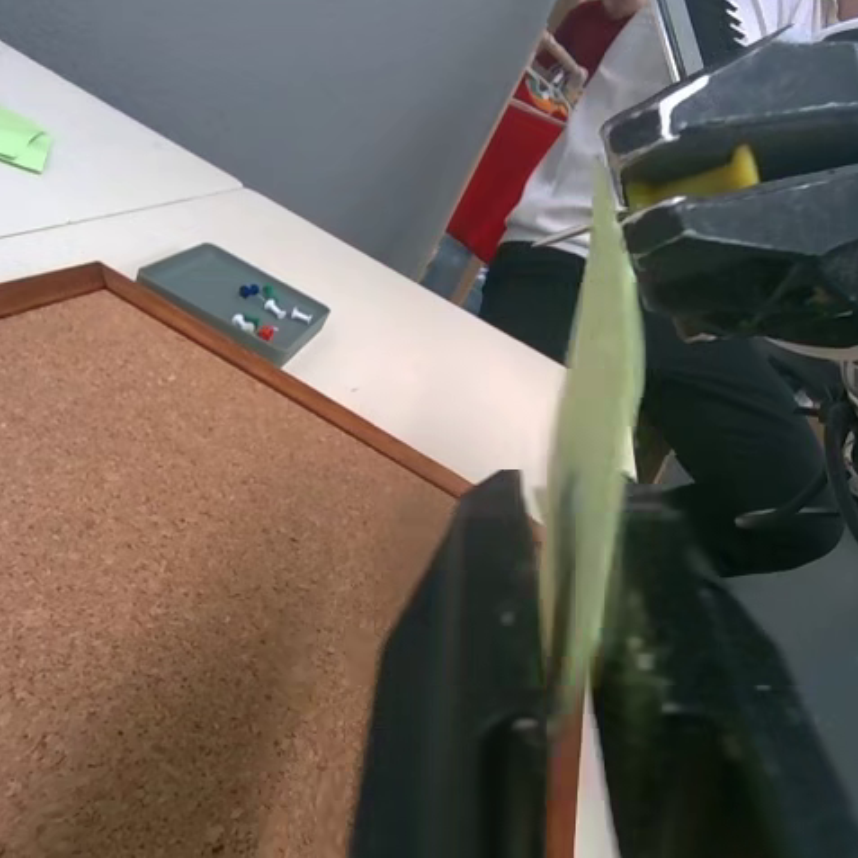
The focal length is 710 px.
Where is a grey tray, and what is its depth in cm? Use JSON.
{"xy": [202, 279], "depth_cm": 41.3}
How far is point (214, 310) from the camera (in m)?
0.39
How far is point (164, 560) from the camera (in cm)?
22.4
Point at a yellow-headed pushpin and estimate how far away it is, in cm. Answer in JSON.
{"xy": [691, 180], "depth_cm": 9.6}
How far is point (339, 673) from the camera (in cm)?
22.4
